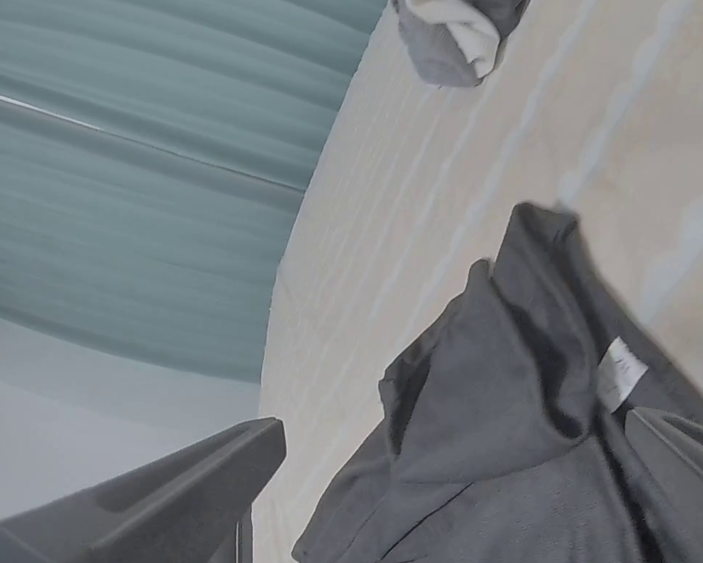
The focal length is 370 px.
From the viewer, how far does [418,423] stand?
9.90 inches

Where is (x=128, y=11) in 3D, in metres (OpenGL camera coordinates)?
(-0.976, 1.031, -1.230)

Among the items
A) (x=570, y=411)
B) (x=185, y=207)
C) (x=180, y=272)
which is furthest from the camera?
(x=180, y=272)

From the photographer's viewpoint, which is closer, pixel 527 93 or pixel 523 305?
pixel 523 305

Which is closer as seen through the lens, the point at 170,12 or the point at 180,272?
the point at 170,12

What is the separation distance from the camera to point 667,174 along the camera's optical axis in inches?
4.58

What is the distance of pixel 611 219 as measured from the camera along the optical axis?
0.144 meters

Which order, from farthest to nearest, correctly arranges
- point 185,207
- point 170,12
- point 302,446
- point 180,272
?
1. point 180,272
2. point 185,207
3. point 170,12
4. point 302,446

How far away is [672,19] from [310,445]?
0.644 m

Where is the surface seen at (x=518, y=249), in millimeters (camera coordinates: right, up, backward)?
(89, 16, -188)

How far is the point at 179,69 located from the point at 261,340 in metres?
1.663

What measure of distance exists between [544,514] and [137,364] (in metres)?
2.926

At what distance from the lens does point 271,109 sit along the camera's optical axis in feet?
5.136

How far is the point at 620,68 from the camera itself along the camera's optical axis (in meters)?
0.145

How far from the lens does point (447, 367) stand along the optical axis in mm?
232

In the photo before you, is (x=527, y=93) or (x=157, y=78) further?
(x=157, y=78)

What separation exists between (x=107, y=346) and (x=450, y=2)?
2.902 meters

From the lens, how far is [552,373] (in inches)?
5.93

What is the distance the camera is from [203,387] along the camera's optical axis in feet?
8.599

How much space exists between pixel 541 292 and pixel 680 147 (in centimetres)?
9.5

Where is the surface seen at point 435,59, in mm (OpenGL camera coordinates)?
(72, 211, -312)

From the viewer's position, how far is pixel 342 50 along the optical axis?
1.401 metres

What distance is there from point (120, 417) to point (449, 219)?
267.1cm
